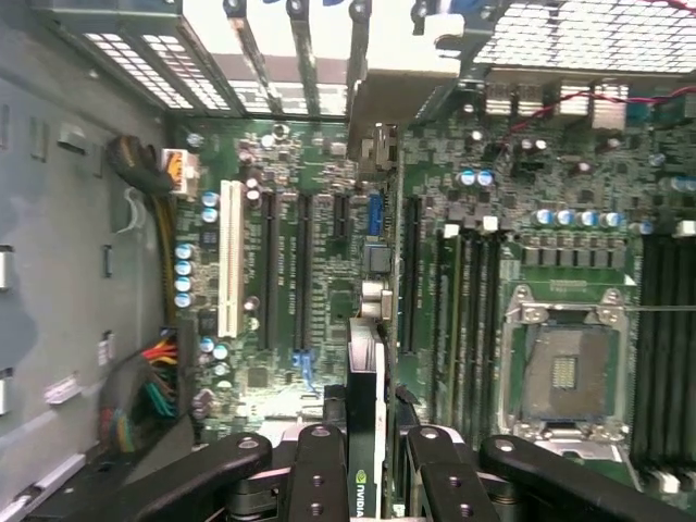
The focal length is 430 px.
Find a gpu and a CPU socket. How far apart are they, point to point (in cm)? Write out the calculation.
Gpu: pixel (367, 406), depth ~ 13.2 cm
CPU socket: pixel (564, 370), depth ~ 25.3 cm
Offset across the image ~ 12.5 cm
Depth offset = 25.3 - 13.2 = 12.1 cm
Total distance = sqrt(offset across the image**2 + depth offset**2) = sqrt(12.5**2 + 12.1**2) = 17.4 cm
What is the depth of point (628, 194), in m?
0.252
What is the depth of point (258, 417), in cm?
24.9
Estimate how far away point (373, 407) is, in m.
0.133
